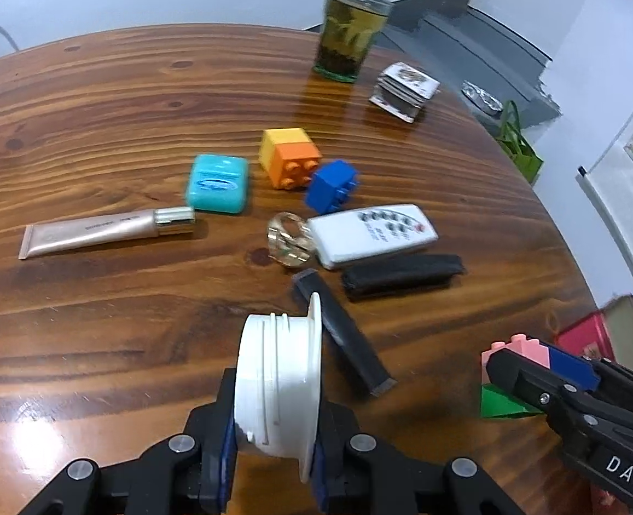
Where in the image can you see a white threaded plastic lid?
[278,381]

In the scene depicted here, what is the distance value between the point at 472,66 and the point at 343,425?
1.67 meters

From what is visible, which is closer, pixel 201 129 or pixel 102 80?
pixel 201 129

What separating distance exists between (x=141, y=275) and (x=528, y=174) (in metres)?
1.38

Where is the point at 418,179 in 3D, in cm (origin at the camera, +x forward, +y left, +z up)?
(32.9, -10.6, 8.1)

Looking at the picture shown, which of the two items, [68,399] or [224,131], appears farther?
[224,131]

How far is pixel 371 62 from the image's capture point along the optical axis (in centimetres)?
52.1

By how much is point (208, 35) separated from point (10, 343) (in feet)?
1.67

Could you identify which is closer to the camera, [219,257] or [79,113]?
[219,257]

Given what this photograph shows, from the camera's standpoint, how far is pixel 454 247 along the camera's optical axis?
0.934 ft

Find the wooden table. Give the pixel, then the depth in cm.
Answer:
[54, 310], 15.3 cm

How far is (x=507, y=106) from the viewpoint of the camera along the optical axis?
103.7cm

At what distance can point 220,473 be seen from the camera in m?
0.06

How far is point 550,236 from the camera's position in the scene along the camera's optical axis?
377 millimetres

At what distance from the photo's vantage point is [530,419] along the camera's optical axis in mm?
209

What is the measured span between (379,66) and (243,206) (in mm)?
444

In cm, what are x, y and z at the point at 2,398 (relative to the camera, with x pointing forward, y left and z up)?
(11.3, 17.4, -7.5)

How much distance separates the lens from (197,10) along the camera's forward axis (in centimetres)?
127.9

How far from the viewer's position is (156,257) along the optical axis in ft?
0.64
